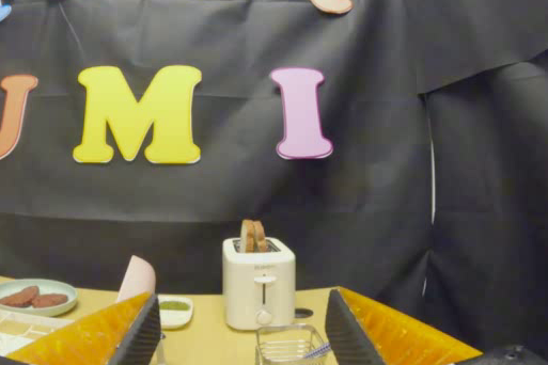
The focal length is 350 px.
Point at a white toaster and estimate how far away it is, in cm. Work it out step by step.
Pixel: (259, 271)
Edge pixels: (223, 283), (294, 283)
Apparent size = 294 - 223 = 71 px
Physical size: about 12.0 cm
Distance = focal length * physical size / apparent size = 350 * 12.0 / 71 = 59.2 cm
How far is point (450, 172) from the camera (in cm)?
92.4
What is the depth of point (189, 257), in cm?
86.2
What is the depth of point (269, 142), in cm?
96.4
